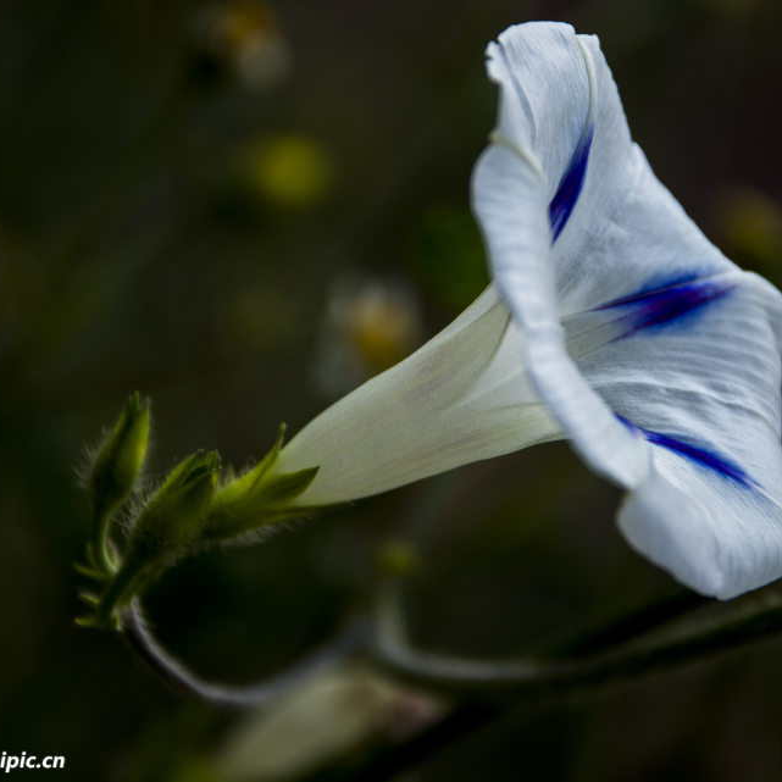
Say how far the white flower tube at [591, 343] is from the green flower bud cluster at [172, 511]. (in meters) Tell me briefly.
About 0.04 metres, straight-line.
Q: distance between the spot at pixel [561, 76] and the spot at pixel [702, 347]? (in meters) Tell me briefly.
Somewhere around 0.03 metres.
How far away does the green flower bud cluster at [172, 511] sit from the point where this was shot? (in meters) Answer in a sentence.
That's 0.11 metres.
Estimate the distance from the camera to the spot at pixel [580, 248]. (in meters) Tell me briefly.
0.12 metres or so.
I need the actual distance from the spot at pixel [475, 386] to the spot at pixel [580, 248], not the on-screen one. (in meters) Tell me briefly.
Roughly 0.02 metres in a straight line.
